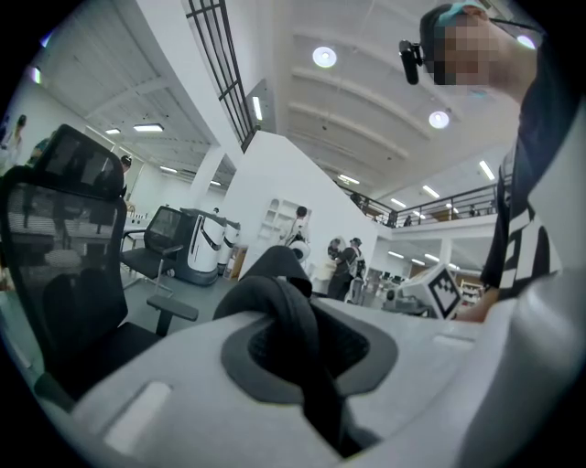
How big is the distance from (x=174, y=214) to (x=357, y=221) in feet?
11.76

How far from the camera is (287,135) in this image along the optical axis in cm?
587.4

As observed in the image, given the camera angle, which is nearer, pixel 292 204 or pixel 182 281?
pixel 182 281

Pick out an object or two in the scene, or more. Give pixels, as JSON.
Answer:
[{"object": "thick black strap", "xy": [291, 320]}]

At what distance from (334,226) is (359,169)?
203.48 inches

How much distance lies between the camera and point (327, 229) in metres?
3.20

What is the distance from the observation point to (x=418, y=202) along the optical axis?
6065mm

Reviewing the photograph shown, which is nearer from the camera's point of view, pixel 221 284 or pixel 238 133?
pixel 221 284

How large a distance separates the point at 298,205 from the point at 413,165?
5612 mm

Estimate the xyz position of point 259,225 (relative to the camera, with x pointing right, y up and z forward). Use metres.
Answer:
(-0.883, 0.139, 2.938)

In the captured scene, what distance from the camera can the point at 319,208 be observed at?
321.0 centimetres

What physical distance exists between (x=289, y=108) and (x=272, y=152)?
3042mm

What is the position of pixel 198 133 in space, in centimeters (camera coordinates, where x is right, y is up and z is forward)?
(-220.5, 212.5, 221.5)

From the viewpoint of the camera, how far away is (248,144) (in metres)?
3.16

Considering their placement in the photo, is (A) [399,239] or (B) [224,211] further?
(A) [399,239]

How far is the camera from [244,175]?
302.0 cm

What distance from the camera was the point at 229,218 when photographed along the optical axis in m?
2.87

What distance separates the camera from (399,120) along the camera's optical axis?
3175 millimetres
